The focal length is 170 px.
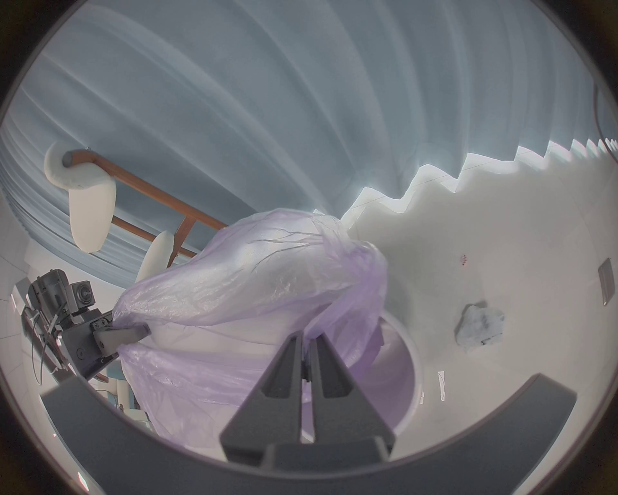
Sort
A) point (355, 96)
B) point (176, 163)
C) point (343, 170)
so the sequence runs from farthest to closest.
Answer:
1. point (343, 170)
2. point (176, 163)
3. point (355, 96)

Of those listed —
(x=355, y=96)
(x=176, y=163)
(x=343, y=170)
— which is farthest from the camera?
(x=343, y=170)

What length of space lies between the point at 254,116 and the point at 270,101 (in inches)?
1.88

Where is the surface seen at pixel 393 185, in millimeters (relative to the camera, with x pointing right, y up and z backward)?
(241, 180, -425)

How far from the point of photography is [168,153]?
11.46 inches

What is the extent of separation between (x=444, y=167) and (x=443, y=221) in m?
0.179

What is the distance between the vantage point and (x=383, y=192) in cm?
48.5

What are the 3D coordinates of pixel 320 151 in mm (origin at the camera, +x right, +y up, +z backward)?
(32, 246, -387)

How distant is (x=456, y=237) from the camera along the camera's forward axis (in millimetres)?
350

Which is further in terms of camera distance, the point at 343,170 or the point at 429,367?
the point at 343,170

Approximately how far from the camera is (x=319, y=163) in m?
0.406

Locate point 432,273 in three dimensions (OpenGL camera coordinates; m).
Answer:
(0.313, -0.061, -0.360)

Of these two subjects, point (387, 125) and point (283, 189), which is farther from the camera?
point (283, 189)

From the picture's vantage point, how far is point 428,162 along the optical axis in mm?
425

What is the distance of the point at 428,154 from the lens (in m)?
0.395

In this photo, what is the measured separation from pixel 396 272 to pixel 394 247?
2.84 inches

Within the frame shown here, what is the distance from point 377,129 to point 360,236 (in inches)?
12.04

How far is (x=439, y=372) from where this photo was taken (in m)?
0.264

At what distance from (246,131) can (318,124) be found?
0.550 feet

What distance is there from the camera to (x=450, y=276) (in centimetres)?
33.3

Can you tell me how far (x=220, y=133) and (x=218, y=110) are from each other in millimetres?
57

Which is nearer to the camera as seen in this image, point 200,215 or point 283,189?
point 200,215

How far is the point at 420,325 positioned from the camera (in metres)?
0.337
